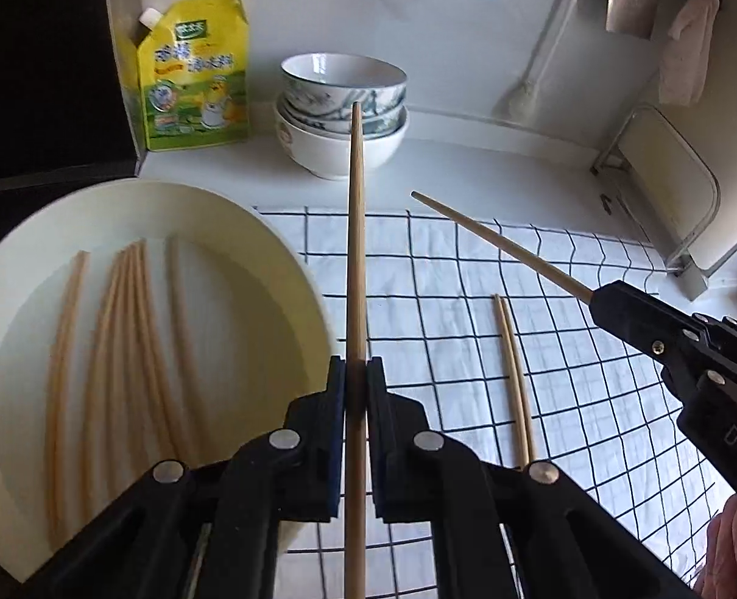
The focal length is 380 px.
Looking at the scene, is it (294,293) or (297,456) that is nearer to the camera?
(297,456)

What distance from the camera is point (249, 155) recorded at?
14.91 inches

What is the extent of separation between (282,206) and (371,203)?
0.296ft

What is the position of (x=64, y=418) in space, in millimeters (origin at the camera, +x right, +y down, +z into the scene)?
(-203, 85, 180)

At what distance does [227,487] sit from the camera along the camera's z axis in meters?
0.07

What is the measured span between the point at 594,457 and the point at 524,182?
1.149ft

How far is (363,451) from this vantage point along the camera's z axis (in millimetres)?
111

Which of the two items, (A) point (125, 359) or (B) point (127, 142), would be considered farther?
(B) point (127, 142)

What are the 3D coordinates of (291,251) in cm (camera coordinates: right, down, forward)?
(-4.6, -2.8, 21.8)

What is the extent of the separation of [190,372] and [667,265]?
56.1 centimetres

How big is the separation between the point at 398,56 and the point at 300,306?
0.32 meters

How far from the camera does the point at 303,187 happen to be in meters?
0.37

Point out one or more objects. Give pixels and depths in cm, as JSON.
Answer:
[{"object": "white counter", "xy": [478, 170], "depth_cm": 44.2}, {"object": "bowl", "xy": [259, 231], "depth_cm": 23.3}, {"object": "pouch", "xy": [195, 73], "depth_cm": 31.4}, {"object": "checked cloth", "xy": [569, 353], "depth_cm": 31.9}]

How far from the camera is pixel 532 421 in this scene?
10.70 inches

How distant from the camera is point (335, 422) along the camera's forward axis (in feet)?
0.30

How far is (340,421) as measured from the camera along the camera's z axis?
0.302 ft

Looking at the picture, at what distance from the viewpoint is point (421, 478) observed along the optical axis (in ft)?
0.25

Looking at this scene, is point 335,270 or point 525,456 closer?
point 525,456
